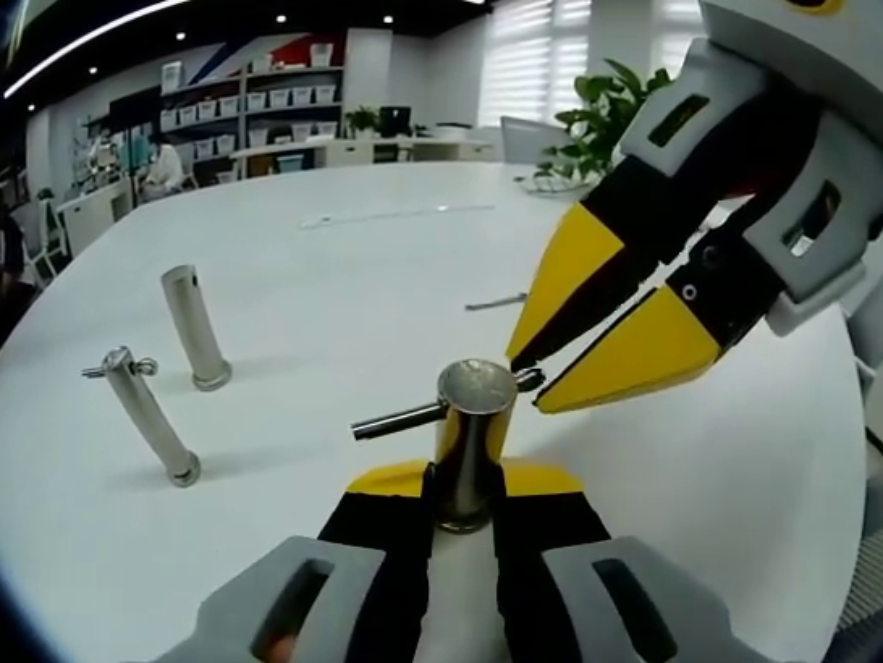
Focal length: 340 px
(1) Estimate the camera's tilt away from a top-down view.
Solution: 56 degrees
